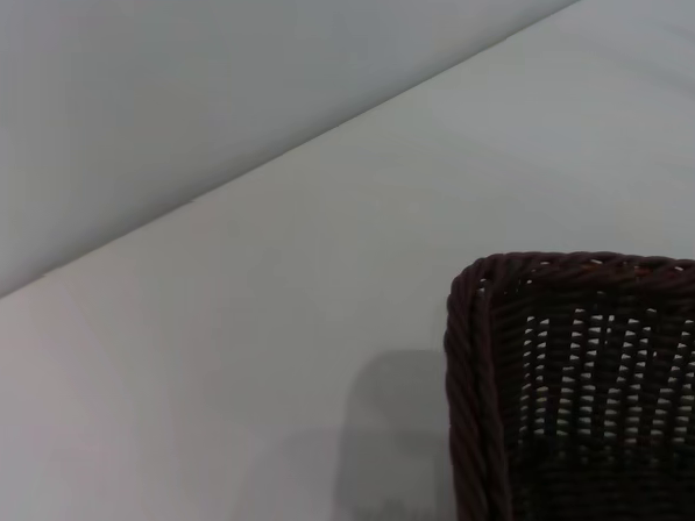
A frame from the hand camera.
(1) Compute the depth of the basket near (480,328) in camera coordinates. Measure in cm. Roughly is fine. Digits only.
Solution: 26
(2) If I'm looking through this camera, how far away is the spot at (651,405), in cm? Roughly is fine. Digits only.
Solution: 32
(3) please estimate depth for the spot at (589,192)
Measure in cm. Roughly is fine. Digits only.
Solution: 48
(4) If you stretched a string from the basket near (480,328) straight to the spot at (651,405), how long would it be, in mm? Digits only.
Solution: 117
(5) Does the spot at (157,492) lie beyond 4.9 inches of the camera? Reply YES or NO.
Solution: YES.
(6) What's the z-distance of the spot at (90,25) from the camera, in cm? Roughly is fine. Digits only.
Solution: 36
